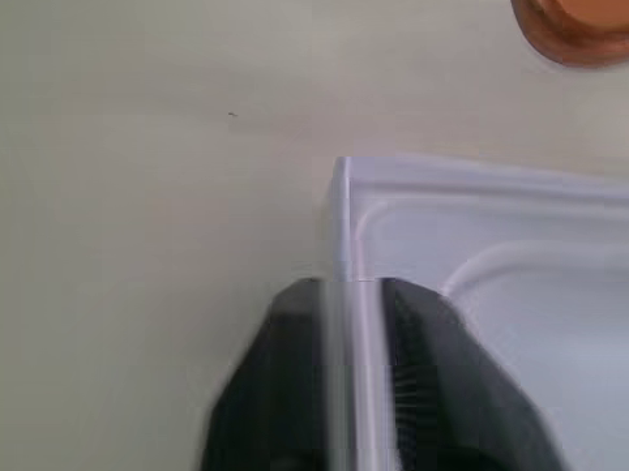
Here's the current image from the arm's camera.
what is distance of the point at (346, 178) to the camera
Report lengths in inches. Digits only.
5
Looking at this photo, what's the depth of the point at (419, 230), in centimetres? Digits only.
12
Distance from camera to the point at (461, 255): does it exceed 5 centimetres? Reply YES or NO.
YES.
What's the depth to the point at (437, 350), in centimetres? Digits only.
7
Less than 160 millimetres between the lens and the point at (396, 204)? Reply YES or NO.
YES.
